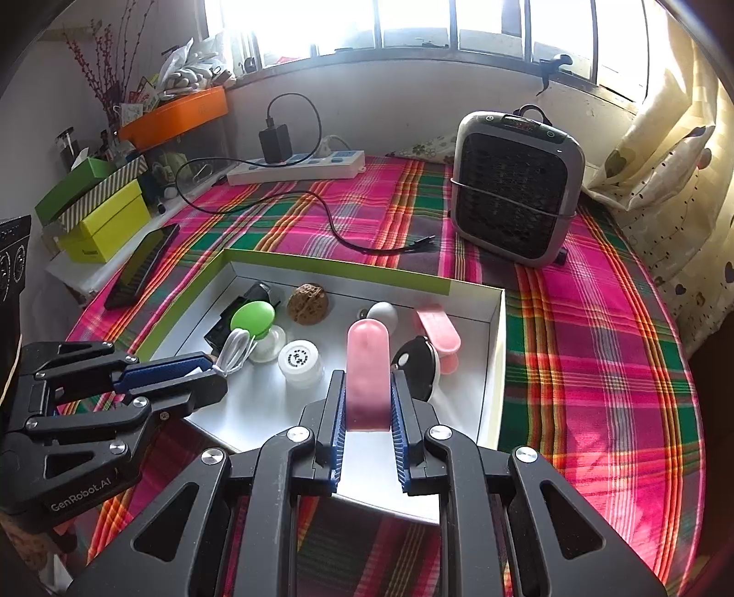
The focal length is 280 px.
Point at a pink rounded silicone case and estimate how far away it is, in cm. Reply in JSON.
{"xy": [368, 367], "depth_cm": 11.0}
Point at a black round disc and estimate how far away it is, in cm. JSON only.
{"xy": [415, 362], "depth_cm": 15.5}
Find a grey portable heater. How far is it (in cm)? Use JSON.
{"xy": [515, 188], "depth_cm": 19.4}
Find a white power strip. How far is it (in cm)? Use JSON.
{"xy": [298, 167], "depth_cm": 40.6}
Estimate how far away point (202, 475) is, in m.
0.056
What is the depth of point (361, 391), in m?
0.105
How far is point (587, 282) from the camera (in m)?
0.221
